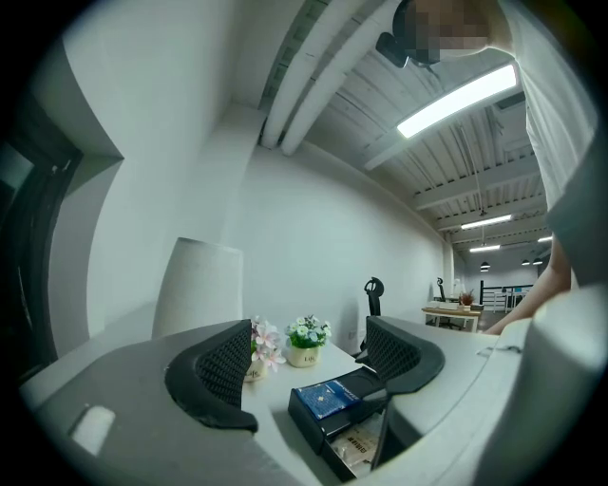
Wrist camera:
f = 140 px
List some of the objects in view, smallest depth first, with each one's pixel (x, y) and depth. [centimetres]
1. white lampshade: [201, 285], 14.9 cm
2. potted artificial flower: [265, 351], 31.3 cm
3. potted artificial flower: [307, 335], 45.3 cm

